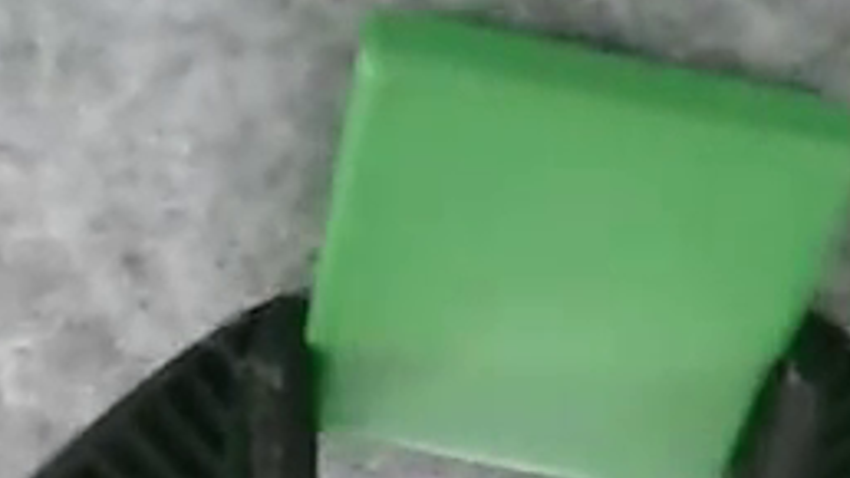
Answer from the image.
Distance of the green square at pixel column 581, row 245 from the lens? 11.1 centimeters
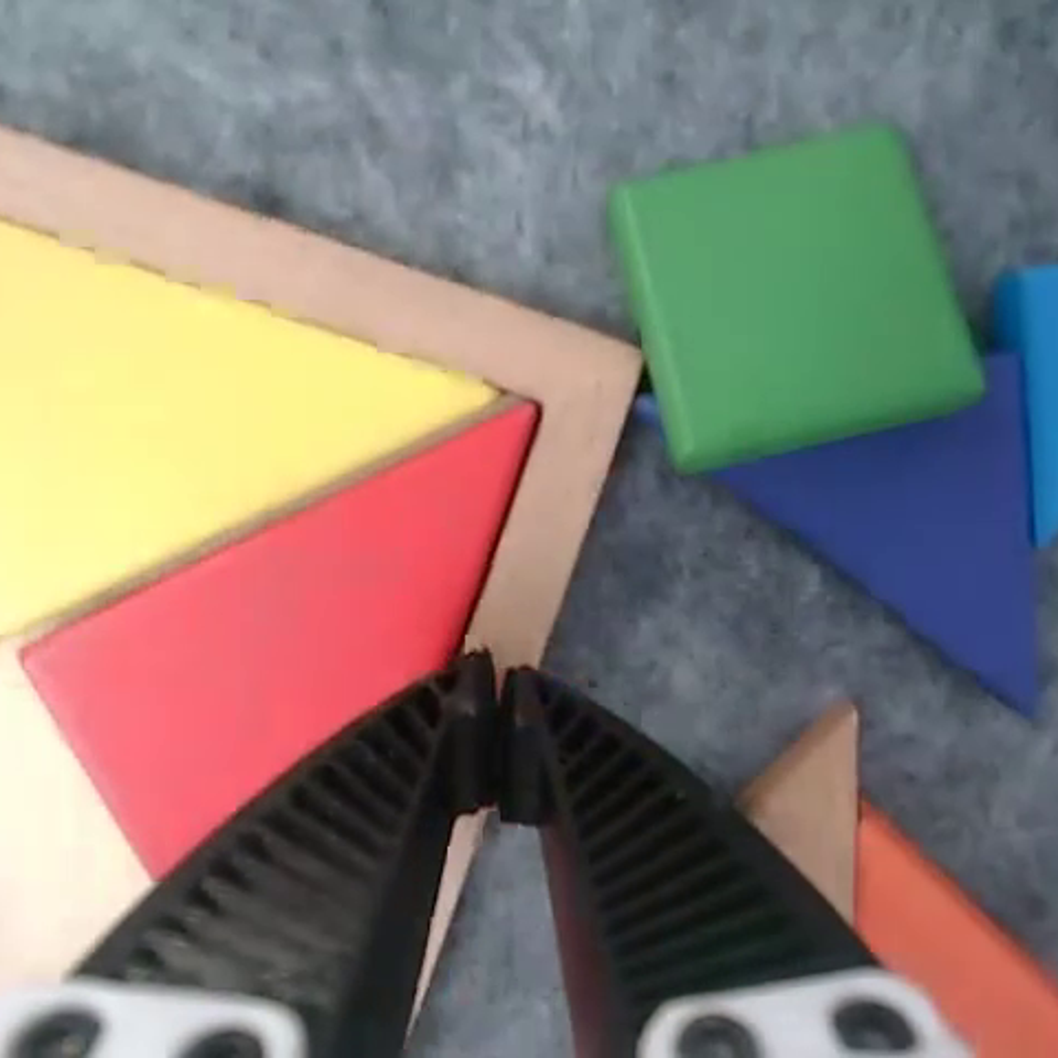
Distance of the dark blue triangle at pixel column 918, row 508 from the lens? 12.5 centimeters
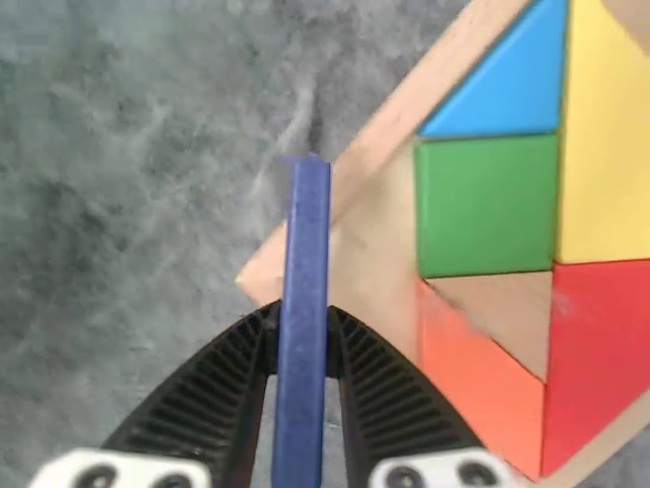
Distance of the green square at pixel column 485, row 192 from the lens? 12.4 centimeters
